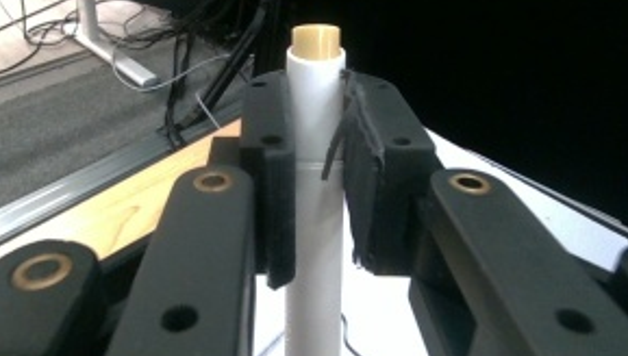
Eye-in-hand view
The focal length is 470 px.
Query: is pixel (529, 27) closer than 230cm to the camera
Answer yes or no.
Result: yes
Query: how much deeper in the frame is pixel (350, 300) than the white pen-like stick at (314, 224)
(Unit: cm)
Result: 20.2cm
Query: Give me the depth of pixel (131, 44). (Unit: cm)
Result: 170.4cm
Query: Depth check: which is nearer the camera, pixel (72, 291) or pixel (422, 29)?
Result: pixel (72, 291)
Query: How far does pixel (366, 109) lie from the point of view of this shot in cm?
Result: 9.7cm
